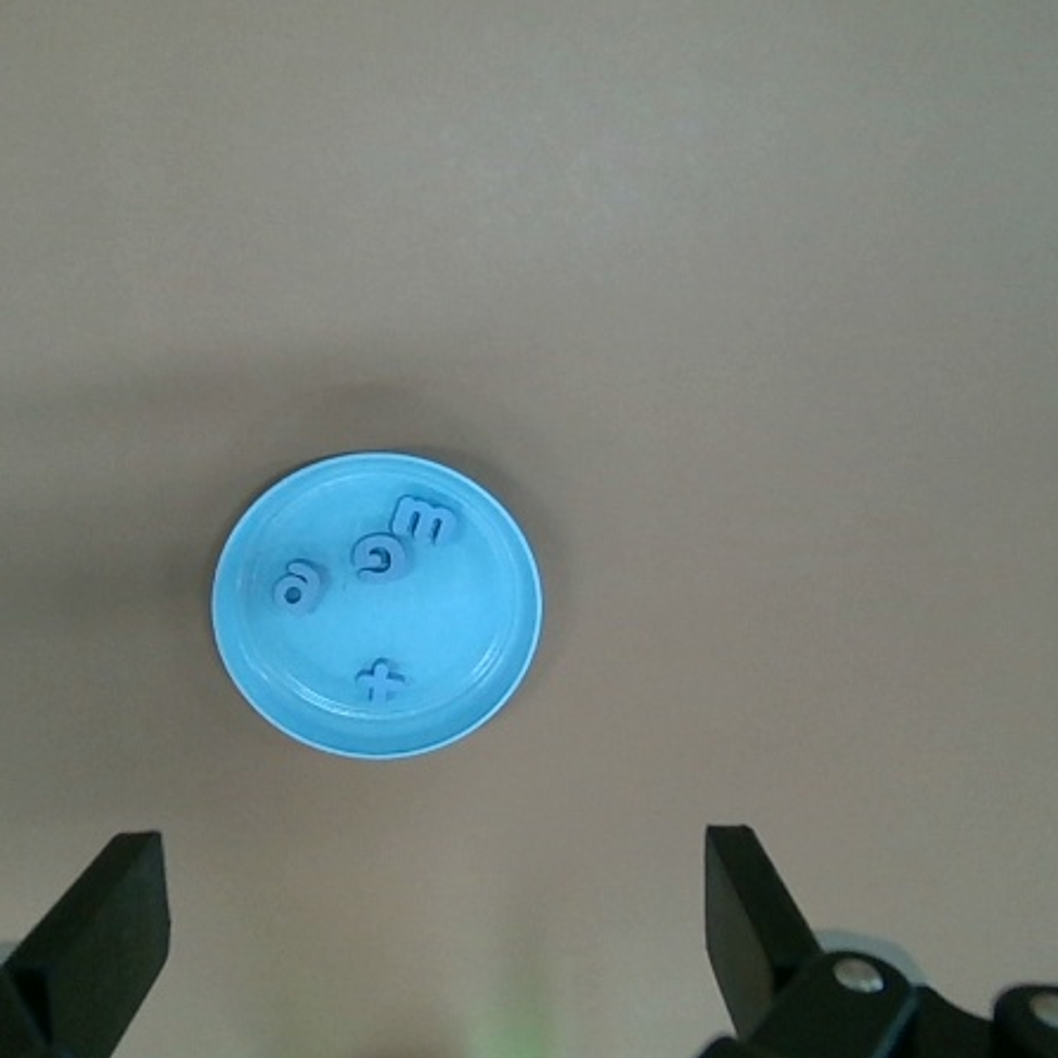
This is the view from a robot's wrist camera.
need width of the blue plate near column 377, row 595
19.7cm
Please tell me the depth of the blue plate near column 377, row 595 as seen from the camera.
57.2cm
